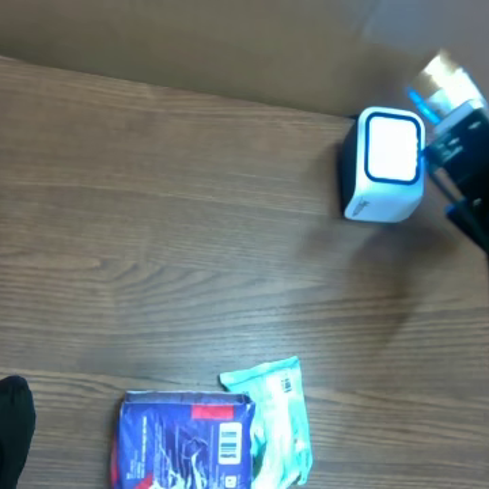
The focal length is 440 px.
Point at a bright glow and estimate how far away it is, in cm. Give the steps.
Pixel: (393, 147)
Endpoints: (390, 178), (395, 119)
Span in pixels = √((395 - 390)² + (178 - 119)²) = 59 px
Physical span ≈ 7.3 cm
Depth = focal length × physical span / span in pixels = 440 × 7.3 / 59 = 54.4 cm
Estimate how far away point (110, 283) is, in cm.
48.1
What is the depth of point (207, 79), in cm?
59.1
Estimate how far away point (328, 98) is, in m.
0.610
